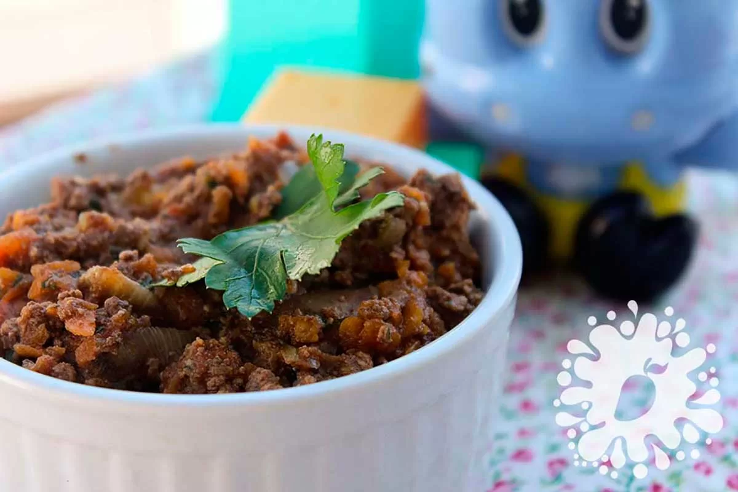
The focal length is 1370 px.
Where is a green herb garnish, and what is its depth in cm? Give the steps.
Pixel: (291, 235)
Opposite edges: (161, 283), (380, 168)
Apparent span = √((380 - 161)² + (283 - 168)²) = 247 px
True span ≈ 3.9 cm
Distance = focal length × true span / apparent span = 1370 × 3.9 / 247 = 21.6 cm
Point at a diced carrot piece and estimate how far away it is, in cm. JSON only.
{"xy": [52, 278], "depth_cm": 21.3}
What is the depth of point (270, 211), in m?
0.231
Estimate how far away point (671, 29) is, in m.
0.280
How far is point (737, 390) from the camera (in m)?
0.271
